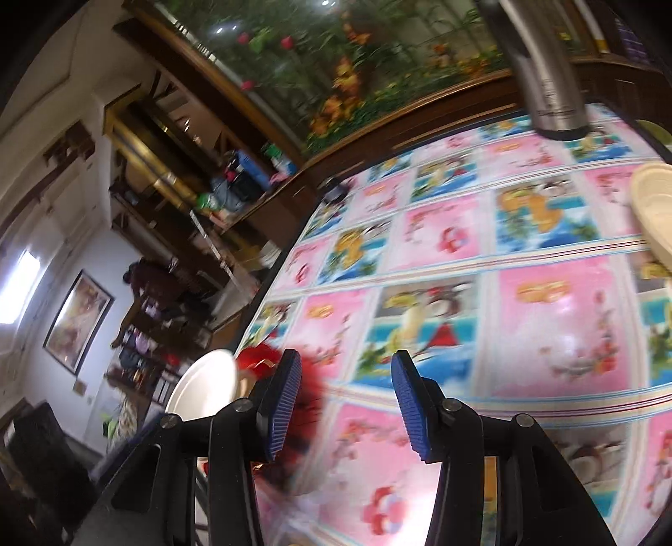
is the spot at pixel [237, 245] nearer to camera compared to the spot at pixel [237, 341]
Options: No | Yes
No
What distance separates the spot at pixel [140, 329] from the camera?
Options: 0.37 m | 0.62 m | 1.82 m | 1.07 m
1.07 m
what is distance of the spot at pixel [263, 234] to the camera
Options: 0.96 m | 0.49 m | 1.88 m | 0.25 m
1.88 m
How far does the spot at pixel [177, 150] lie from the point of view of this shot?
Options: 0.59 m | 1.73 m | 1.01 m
1.73 m
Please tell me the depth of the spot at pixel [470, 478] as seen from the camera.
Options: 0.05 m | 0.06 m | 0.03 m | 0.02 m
0.05 m
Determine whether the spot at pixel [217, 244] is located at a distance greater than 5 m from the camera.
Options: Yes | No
No
